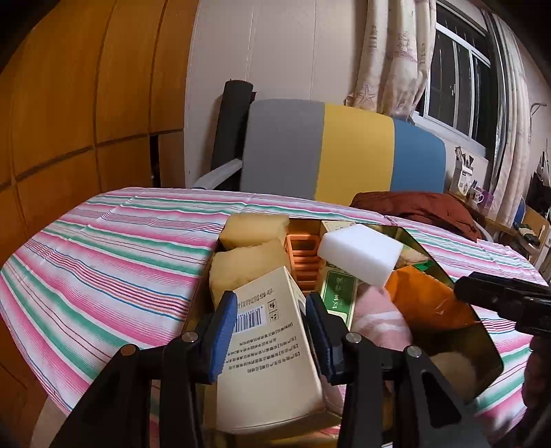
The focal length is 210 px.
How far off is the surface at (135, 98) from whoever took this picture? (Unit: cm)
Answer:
It's about 66 cm away.
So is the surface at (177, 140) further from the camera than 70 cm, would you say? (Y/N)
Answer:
Y
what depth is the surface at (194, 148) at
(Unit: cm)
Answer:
I'd estimate 127 cm.
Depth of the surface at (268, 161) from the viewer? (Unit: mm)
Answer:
974 mm from the camera.
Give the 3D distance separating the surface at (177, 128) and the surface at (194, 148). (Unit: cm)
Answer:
Looks like 20 cm.
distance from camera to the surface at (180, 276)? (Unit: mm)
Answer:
Close to 248 mm.
